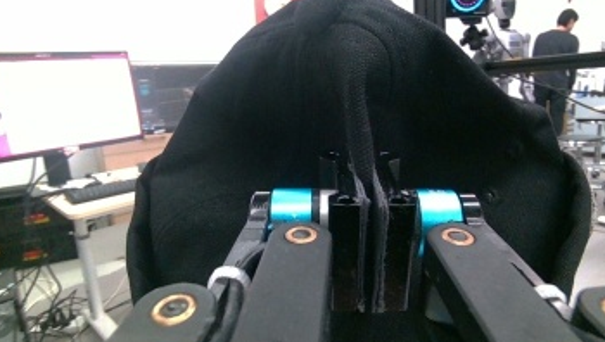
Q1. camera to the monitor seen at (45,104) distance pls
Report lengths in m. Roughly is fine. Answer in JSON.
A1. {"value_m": 1.4}

